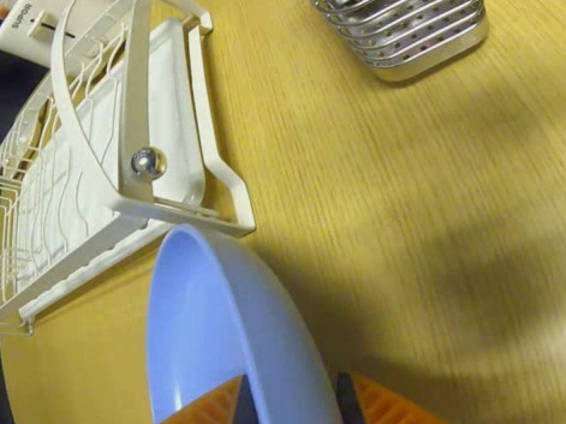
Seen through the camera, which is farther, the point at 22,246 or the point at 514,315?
the point at 22,246

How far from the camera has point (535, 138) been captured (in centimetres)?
14.6

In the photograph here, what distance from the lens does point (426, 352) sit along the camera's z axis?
0.154 meters

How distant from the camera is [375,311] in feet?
0.568

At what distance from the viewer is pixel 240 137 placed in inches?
10.15

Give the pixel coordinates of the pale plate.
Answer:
(227, 340)

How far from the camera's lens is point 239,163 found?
0.252 metres

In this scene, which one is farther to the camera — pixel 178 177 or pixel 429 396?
pixel 178 177

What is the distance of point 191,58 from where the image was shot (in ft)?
0.959

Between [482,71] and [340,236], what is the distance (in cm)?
12.1

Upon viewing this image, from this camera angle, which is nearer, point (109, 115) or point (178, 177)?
point (178, 177)

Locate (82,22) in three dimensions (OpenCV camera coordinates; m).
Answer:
(-0.230, -0.249, 0.357)

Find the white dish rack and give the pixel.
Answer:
[94,135]

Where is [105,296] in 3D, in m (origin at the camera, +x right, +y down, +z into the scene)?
(-0.156, 0.083, 0.312)

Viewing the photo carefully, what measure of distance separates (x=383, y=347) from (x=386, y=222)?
67mm

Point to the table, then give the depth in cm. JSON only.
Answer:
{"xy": [537, 135], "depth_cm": 14.5}

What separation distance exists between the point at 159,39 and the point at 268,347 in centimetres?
35.4

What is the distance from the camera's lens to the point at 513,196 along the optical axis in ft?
0.485

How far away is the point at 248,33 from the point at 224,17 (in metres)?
0.055

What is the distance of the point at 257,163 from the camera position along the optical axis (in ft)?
0.795
